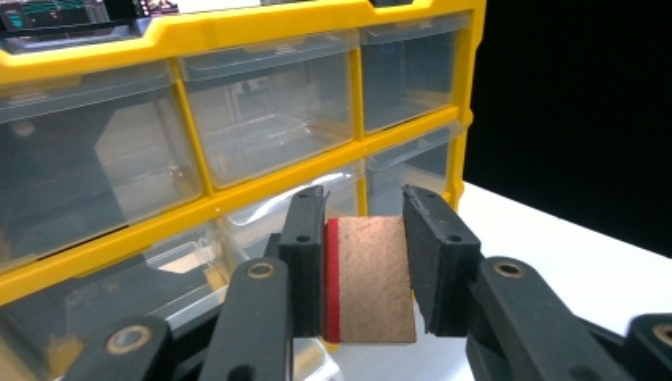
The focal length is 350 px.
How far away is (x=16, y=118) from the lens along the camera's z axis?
14.0cm

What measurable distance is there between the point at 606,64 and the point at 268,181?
935mm

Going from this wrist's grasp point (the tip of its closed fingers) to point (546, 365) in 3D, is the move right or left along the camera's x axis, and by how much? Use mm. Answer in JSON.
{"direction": "right", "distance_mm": 20}

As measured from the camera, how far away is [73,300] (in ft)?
0.620

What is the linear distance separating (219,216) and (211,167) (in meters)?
0.031

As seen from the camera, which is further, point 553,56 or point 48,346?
point 553,56

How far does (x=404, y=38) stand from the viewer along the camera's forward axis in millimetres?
251

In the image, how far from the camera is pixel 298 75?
0.223 m

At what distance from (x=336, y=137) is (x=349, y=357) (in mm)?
227

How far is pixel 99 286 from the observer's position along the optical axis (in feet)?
0.638

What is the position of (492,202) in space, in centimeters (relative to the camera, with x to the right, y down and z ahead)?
(25.7, 1.9, 56.4)

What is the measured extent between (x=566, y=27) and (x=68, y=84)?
103.2cm

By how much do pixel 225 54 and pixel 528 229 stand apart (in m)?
0.482

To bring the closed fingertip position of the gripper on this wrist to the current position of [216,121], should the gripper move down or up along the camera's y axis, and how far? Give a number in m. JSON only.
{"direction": "up", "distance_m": 0.048}

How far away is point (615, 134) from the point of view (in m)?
0.840

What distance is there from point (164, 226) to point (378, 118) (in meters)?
0.174

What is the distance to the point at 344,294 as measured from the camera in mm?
92

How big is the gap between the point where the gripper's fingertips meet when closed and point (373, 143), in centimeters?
17.0

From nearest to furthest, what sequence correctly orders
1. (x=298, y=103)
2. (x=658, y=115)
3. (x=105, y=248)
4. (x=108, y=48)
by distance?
(x=108, y=48) → (x=105, y=248) → (x=298, y=103) → (x=658, y=115)

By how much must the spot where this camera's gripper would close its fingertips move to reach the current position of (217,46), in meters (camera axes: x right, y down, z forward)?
(-0.070, -0.081, 0.061)

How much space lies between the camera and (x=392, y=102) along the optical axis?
0.282 meters

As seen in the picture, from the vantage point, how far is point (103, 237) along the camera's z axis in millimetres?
183

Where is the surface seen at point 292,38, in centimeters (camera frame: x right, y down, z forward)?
(-2.5, -8.9, 20.0)

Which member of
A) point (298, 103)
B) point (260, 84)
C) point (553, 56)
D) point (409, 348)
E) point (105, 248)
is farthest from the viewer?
point (553, 56)

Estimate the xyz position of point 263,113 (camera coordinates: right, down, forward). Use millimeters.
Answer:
(-45, -49, 217)

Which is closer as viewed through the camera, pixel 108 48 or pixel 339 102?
pixel 108 48
